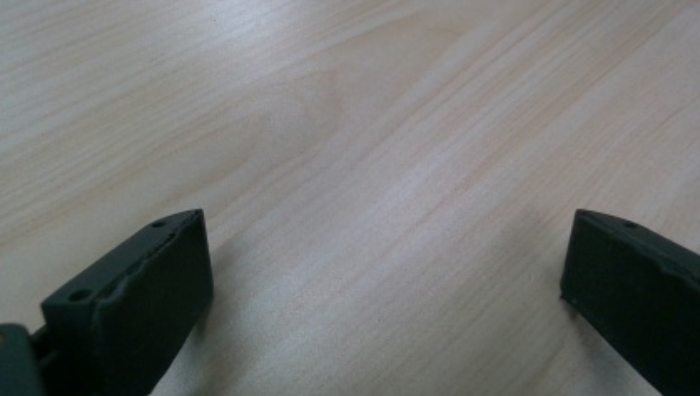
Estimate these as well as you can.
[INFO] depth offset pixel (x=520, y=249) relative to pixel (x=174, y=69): -31 millimetres
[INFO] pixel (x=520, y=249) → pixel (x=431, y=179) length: 33 millimetres
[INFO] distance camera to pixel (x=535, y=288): 100 millimetres
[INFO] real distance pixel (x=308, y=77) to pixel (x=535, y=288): 102 millimetres
